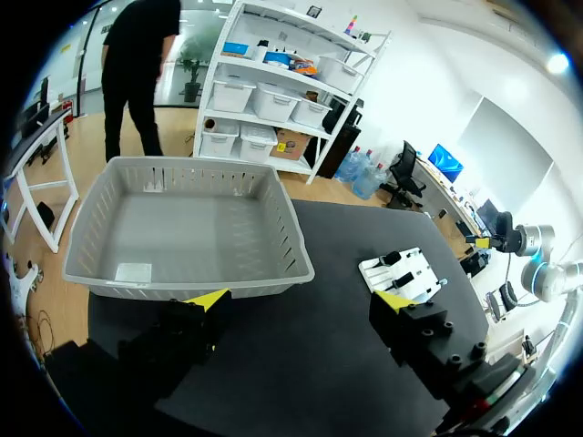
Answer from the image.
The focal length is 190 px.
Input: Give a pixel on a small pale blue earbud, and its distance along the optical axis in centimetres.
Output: not in frame
Input: i need the depth for pixel <363, 85>
(Unit: centimetres)
Output: 122 centimeters
Input: When you look at this picture and think about how far things are from the camera, which would you say is nearer, pixel <358, 123> or the grey box located at <181, 278>?
Output: the grey box located at <181, 278>
